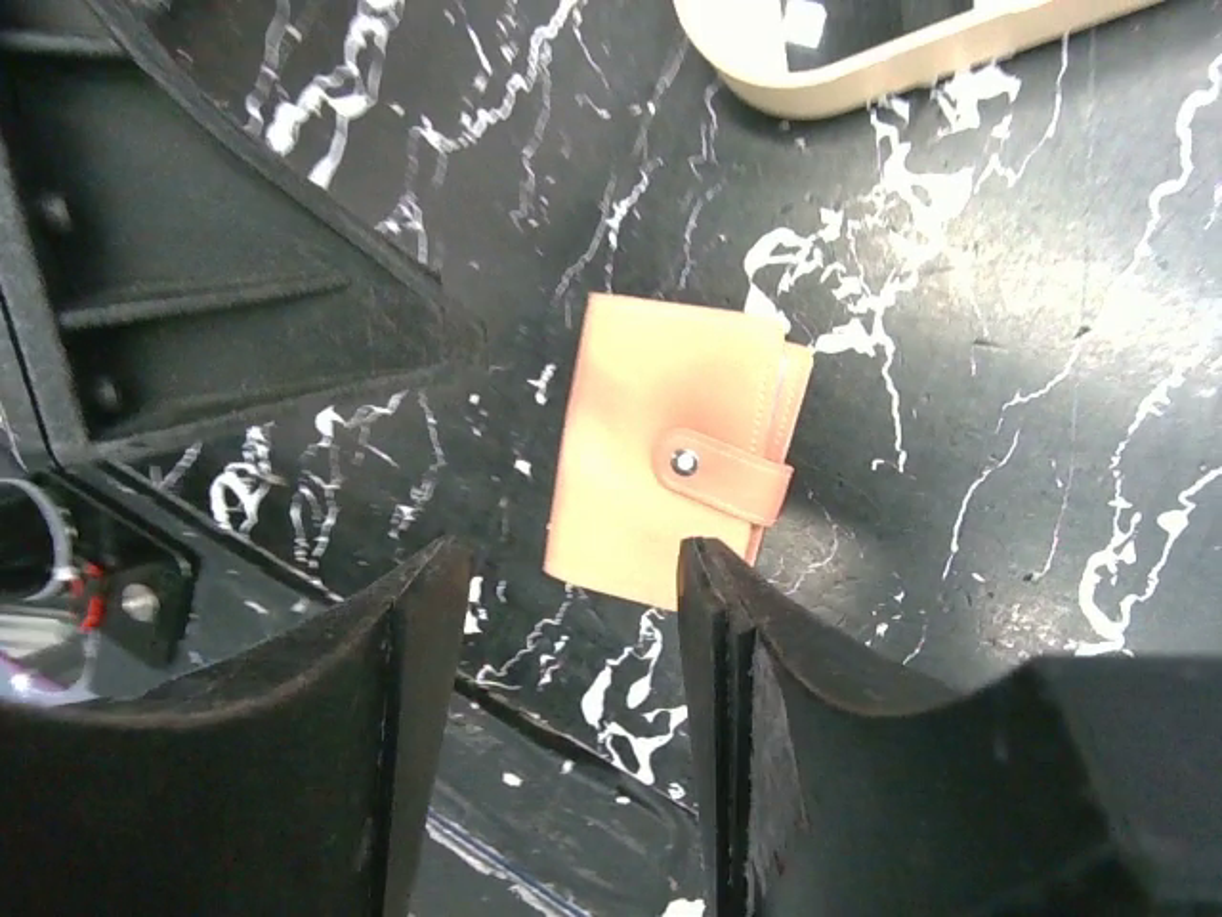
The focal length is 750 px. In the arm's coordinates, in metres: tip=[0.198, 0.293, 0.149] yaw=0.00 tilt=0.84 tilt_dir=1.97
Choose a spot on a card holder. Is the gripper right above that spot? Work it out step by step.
Card holder: pixel (650, 440)
Where the gripper would land: (713, 478)
Error right in the picture ≈ -0.023 m
Error up in the picture ≈ 0.012 m
Picture right, in the arm's axes = (cos(yaw), sin(yaw)) = (cos(0.00), sin(0.00)) = (1.000, 0.000)
Picture up, in the arm's axes = (-sin(yaw), cos(yaw)) = (0.000, 1.000)
Move = error right × picture right + error up × picture up = -0.023 × (1.000, 0.000) + 0.012 × (0.000, 1.000) = (-0.023, 0.012) m
Goal = tip + move = (0.198, 0.293) + (-0.023, 0.012) = (0.175, 0.305) m
Length of the move = √((-0.023)² + 0.012²) = 0.026 m
Lined up (within 0.02 m)? 0.026 ≥ 0.02, so no
